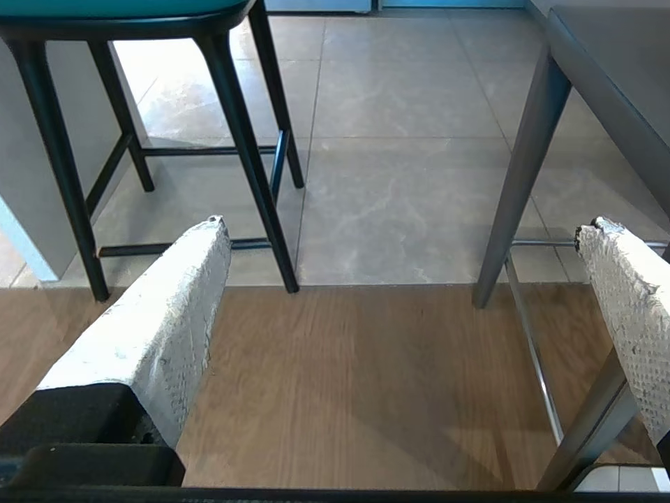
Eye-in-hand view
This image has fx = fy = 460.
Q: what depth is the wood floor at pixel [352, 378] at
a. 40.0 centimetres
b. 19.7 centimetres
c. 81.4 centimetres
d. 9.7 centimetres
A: c
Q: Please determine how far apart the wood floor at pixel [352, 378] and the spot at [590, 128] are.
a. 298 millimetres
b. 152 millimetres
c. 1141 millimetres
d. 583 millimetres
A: c
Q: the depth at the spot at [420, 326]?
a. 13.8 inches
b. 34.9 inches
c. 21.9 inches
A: b
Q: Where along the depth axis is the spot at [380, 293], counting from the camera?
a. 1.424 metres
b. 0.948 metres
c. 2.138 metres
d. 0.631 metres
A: b
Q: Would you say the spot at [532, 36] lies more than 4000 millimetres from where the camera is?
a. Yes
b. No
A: b
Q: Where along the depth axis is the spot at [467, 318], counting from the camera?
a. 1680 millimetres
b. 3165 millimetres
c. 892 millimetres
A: c
